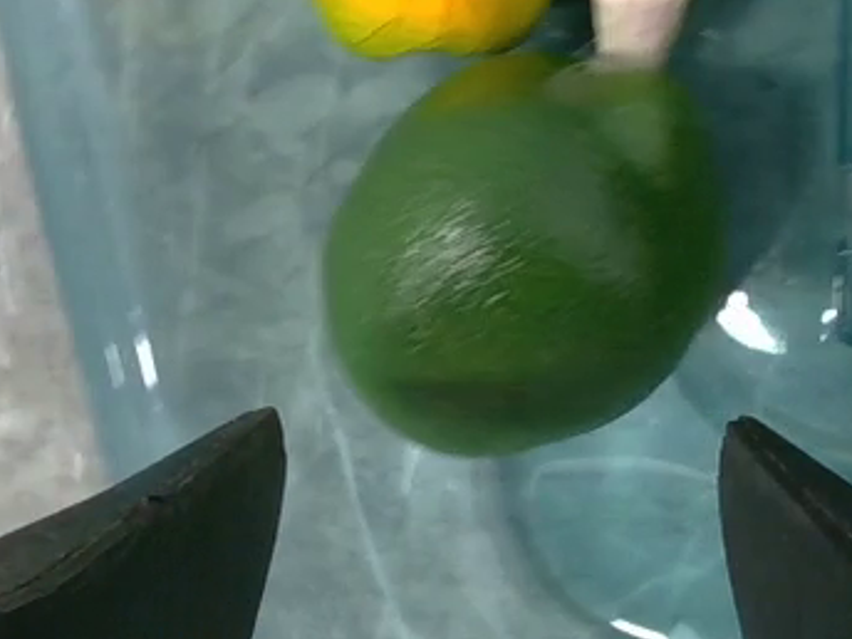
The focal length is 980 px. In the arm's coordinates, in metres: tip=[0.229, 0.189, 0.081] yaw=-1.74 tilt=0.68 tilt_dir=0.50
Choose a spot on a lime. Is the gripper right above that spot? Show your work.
Lime: at (523, 251)
Where the gripper would land: (534, 405)
Offset right in the picture ≈ 0.000 m
Offset up in the picture ≈ 0.027 m
Picture right, in the arm's axes = (cos(yaw), sin(yaw)) = (cos(-1.74), sin(-1.74)) = (-0.168, -0.986)
Picture up, in the arm's axes = (-sin(yaw), cos(yaw)) = (0.986, -0.168)
Move = offset right * picture right + offset up * picture up = 0.000 * (-0.168, -0.986) + 0.027 * (0.986, -0.168) = (0.027, -0.005) m
Goal = tip + move = (0.229, 0.189) + (0.027, -0.005) = (0.256, 0.184) m
Distance to move = sqrt(0.027^2 + (-0.005)^2) = 0.027 m
Lined up (within 0.02 m)? 0.027 >= 0.02, so no
